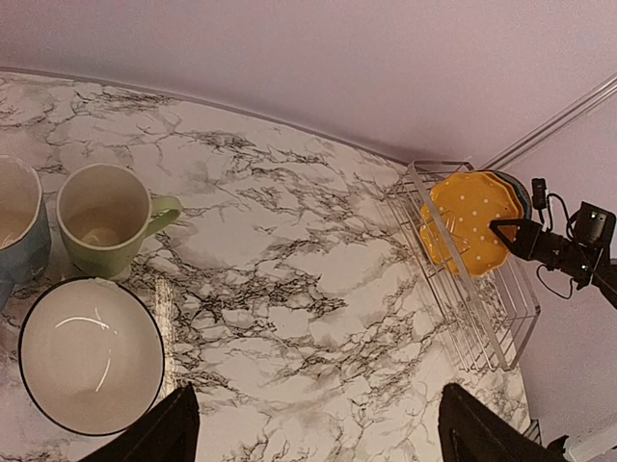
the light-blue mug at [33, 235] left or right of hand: left
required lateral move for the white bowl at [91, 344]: left
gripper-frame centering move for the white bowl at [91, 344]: left 194 mm / down 90 mm
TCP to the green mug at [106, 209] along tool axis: 196 mm
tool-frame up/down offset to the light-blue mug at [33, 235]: up 15 mm
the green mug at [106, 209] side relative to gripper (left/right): left
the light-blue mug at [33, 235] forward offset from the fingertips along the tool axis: 98 mm
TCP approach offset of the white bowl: 103 mm
